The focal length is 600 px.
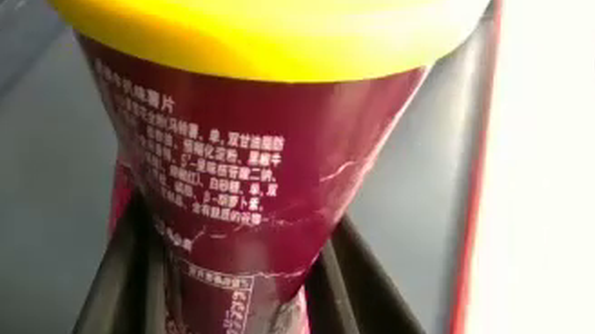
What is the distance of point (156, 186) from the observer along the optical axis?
92mm

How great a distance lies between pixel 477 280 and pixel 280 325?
0.855ft

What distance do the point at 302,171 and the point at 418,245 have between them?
0.275 metres

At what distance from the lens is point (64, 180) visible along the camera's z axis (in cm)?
33.1

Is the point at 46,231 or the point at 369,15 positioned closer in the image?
the point at 369,15

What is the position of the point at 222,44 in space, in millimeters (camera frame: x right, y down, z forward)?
(-9, -13, 69)

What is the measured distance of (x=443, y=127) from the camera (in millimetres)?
422

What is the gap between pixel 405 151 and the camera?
1.310 feet

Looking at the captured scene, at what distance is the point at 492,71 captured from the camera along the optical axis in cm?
47.6

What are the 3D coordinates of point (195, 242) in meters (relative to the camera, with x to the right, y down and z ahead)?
(-0.017, 0.012, 0.096)

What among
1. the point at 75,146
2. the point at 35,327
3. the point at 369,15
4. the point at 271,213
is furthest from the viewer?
the point at 75,146

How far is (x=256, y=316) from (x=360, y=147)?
4.2 centimetres

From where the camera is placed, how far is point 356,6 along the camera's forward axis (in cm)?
7.0

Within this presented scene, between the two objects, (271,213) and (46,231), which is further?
(46,231)

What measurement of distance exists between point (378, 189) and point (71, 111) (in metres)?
0.196

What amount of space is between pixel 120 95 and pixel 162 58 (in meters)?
0.014

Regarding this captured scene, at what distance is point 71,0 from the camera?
72mm

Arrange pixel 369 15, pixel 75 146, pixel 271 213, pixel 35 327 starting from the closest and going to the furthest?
pixel 369 15 → pixel 271 213 → pixel 35 327 → pixel 75 146

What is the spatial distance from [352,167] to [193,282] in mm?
35

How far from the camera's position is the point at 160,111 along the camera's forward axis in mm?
80

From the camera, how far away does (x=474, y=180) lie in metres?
0.394

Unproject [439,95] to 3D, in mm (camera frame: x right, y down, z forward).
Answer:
(94, -47, 445)

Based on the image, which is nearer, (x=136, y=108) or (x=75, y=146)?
(x=136, y=108)
